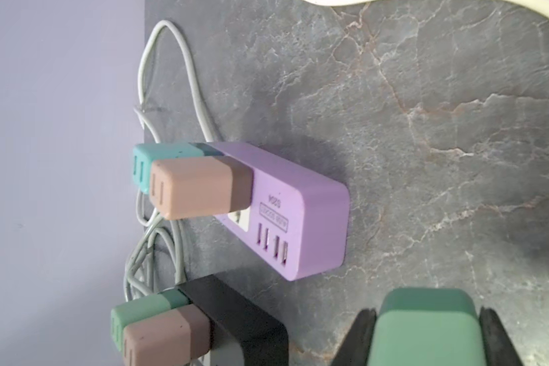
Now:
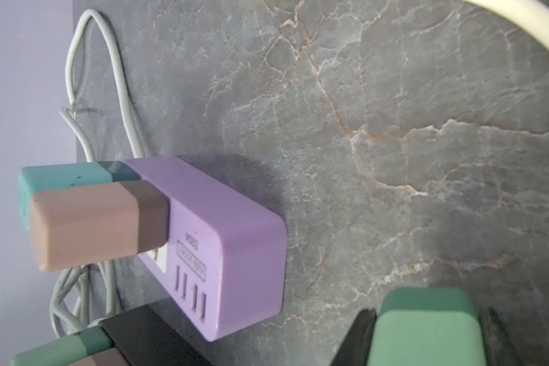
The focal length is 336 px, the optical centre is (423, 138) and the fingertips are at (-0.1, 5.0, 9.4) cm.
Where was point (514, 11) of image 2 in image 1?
[545, 7]
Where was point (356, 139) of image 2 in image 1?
[413, 115]
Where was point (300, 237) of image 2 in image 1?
[362, 199]
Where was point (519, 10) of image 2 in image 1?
out of view
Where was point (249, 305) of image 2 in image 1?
[320, 255]
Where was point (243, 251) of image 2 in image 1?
[318, 207]
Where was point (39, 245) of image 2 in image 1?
[163, 198]
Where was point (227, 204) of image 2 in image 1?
[301, 173]
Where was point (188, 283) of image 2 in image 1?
[269, 236]
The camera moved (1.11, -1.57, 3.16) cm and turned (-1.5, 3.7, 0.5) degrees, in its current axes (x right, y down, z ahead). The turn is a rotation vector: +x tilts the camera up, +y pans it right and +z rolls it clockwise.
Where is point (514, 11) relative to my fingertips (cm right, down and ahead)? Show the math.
Same point in image 1: (545, 7)
Lens distortion: small, but non-square pixels can throw off triangulation
Depth ≈ 8.9 cm
Right of the camera ≈ 2.4 cm
Down from the camera ≈ -3.2 cm
From the fingertips = (right, down, depth) − fingertips = (2.4, -3.2, 8.9) − (-0.1, 5.0, 9.4) = (2.5, -8.2, -0.5) cm
Between the fingers? no
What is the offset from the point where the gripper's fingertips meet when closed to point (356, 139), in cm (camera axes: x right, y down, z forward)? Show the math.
Same point in image 1: (413, 115)
Lens distortion: small
Without the rotation = (413, 115) rotated by (1.5, -3.7, -0.5) degrees = (391, 106)
Disparity in x = 391 − 356 = 35 px
Pixels from centre = 391 − 423 = -32 px
Depth = (focal length × move right − pixels from centre × move ahead) ÷ disparity = (336 × 1.11 − (-32) × 3.16) ÷ 35 = (372.96 − (-101.12)) ÷ 35 = 474.08 ÷ 35 = 13.5 cm
Right of the camera = (x − centre x) × depth ÷ focal length = (356 − 423) × 13.5 ÷ 336 = -2.7 cm
Down from the camera = (y − centre y) × depth ÷ focal length = (139 − 138) × 13.5 ÷ 336 = 0.0 cm
From the fingertips = (right, down, depth) − fingertips = (-2.7, 0.0, 13.5) − (-0.1, 5.0, 9.4) = (-2.6, -5.0, 4.1) cm
Between the fingers? no
